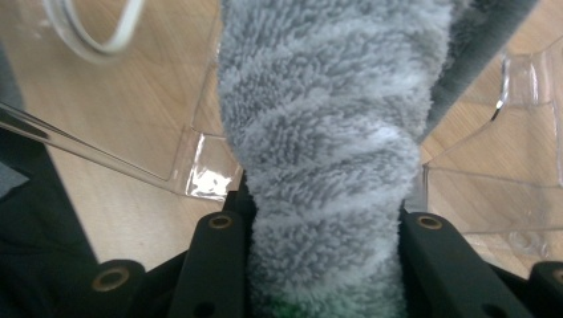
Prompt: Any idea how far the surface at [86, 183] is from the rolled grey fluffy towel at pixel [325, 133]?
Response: Roughly 199 mm.

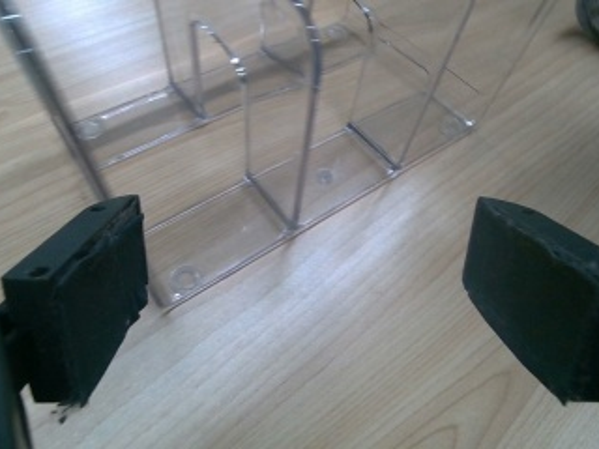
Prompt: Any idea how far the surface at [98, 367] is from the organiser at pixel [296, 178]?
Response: Roughly 183 mm.

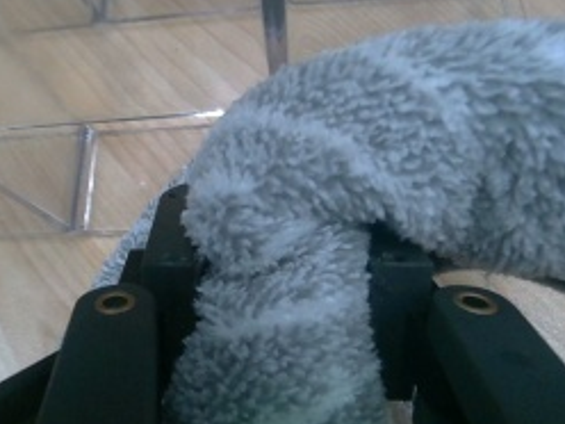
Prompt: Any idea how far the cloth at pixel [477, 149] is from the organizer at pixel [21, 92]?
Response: Roughly 186 mm.

